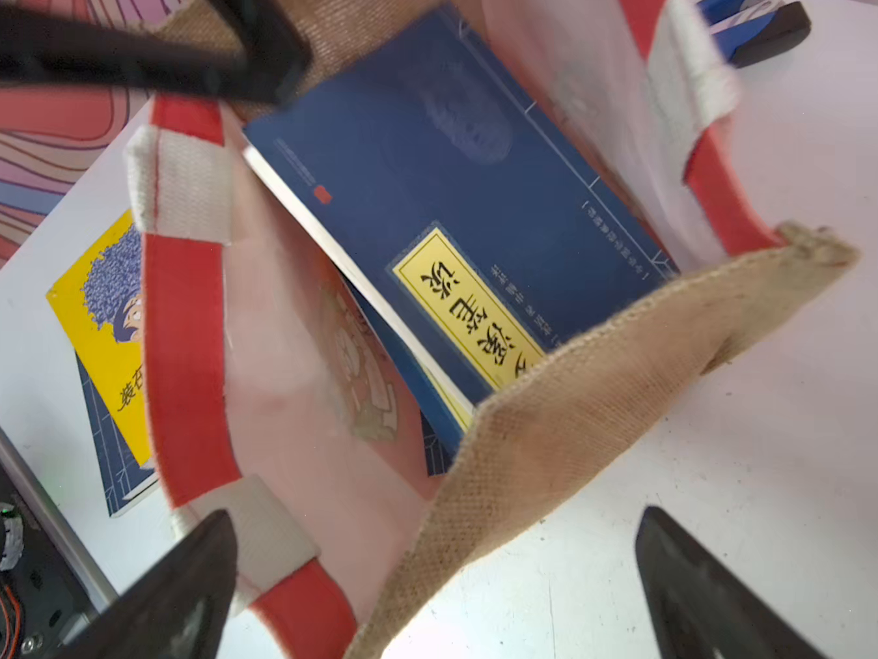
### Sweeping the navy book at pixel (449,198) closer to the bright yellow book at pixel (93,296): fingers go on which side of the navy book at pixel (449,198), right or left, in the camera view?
right

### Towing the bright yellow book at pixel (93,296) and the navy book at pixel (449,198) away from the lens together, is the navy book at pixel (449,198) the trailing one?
yes

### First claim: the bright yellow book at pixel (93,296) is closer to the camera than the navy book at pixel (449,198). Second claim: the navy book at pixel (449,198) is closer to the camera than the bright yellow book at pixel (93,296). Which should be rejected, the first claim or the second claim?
the first claim

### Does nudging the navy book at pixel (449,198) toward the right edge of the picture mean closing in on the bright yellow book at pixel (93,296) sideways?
no

